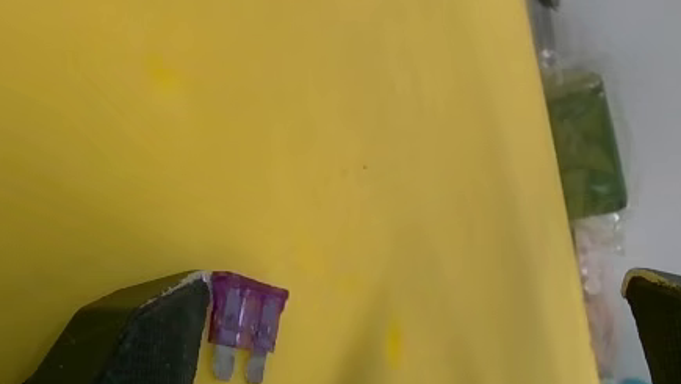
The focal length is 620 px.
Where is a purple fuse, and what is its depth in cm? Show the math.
Location: (246, 311)
Edge pixels: (225, 380), (251, 280)
Size in pixels = sqrt((251 - 225)^2 + (380 - 280)^2) = 103 px
True size: about 1.9 cm
Distance = focal length * true size / size in pixels = 620 * 1.9 / 103 = 11.4 cm
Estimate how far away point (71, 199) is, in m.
0.09
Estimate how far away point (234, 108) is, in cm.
12.2
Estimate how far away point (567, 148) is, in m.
0.50
